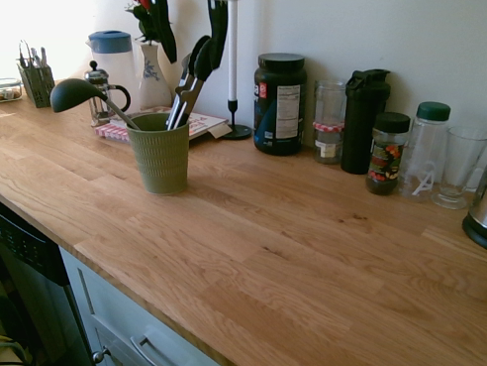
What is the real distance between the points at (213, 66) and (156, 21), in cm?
11.3
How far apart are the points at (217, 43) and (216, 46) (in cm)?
0.4
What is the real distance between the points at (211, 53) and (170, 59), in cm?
8.5
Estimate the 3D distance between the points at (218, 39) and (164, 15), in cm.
9.6
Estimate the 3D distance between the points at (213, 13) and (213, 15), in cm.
0.2
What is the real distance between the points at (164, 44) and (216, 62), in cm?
9.4
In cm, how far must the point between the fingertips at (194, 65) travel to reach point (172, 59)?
4.0
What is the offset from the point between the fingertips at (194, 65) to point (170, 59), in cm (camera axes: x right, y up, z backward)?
-3.9, 1.3, -0.6
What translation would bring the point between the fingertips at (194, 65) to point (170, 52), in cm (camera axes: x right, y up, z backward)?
-3.8, 2.2, -0.2
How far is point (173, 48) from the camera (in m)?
0.621
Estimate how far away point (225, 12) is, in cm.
55.0
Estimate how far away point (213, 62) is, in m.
0.582
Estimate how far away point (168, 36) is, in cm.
60.5
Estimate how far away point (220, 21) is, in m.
0.549
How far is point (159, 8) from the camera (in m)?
0.580
